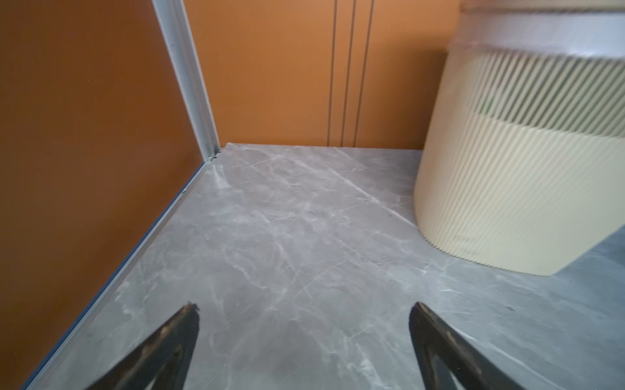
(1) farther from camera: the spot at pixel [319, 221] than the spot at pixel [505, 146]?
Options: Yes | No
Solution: Yes
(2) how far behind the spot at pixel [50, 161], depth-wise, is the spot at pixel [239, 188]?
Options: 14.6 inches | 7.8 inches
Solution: 7.8 inches
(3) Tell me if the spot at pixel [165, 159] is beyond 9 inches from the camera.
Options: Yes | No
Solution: Yes
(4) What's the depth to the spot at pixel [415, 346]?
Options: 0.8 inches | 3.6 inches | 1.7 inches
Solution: 3.6 inches
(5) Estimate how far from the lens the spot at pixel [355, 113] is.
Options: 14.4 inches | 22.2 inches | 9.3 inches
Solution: 22.2 inches
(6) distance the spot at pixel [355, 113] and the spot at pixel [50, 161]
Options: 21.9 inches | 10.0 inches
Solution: 21.9 inches
